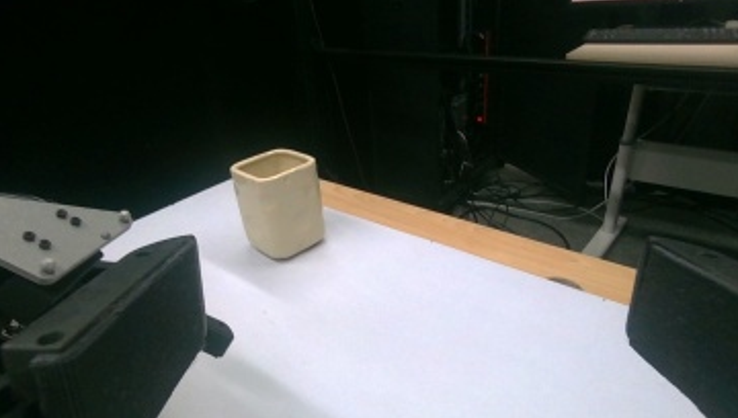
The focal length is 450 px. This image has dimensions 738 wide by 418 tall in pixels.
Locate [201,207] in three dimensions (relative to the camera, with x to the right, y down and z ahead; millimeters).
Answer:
(-260, -1, 689)

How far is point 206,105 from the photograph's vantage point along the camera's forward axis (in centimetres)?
136.2

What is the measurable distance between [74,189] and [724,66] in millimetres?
1501

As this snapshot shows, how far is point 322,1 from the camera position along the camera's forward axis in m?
1.532

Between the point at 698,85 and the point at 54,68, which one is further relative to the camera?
the point at 54,68

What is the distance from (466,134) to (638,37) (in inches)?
37.25

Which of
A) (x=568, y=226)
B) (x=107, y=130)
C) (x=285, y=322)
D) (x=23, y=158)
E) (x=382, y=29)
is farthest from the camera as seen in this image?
(x=568, y=226)

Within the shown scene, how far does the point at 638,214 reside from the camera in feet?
6.328

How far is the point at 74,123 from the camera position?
3.553 feet

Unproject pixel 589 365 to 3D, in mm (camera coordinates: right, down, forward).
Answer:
(181, 129, 362)

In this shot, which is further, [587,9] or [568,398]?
[587,9]

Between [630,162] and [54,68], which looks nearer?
[54,68]

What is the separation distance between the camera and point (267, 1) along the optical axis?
1.492m

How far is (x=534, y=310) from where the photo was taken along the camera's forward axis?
1.402 ft

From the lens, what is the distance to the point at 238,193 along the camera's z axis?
0.518m

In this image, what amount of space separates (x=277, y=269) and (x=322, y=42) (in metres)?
1.259

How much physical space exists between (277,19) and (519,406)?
4.965 feet

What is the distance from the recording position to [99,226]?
213 mm

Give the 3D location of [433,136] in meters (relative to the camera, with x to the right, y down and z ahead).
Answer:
(0.254, -0.287, 1.773)

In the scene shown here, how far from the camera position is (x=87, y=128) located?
1.107 metres

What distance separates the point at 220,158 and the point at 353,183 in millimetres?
579

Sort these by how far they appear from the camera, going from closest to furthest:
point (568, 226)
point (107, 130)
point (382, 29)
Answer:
point (107, 130) → point (382, 29) → point (568, 226)

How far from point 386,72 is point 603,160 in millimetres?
967
